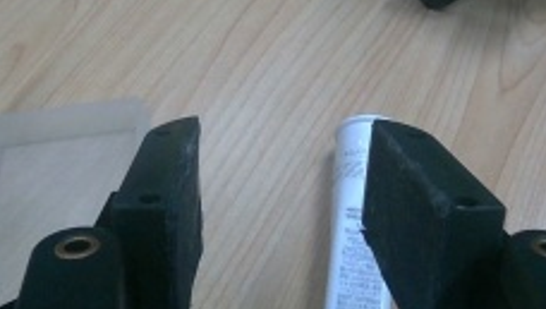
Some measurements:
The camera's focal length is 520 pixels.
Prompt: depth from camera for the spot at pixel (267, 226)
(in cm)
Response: ~19 centimeters

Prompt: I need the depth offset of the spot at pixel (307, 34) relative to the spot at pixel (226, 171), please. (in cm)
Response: ~4 centimeters

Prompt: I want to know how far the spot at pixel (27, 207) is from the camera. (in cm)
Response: ~20 centimeters

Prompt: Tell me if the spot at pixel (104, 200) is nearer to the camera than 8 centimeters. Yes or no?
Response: No

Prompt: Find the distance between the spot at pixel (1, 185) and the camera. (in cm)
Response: ~21 centimeters

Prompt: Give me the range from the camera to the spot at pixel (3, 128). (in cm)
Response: ~22 centimeters

